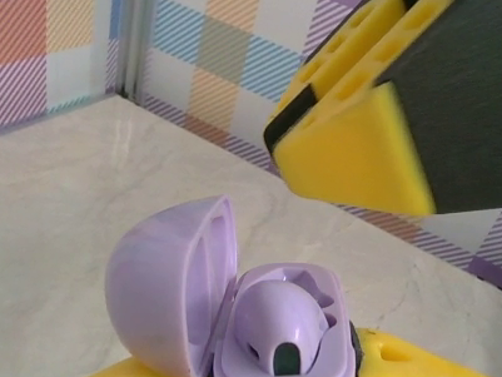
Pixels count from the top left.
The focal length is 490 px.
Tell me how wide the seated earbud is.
14 mm
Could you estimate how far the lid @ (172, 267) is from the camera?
64 mm
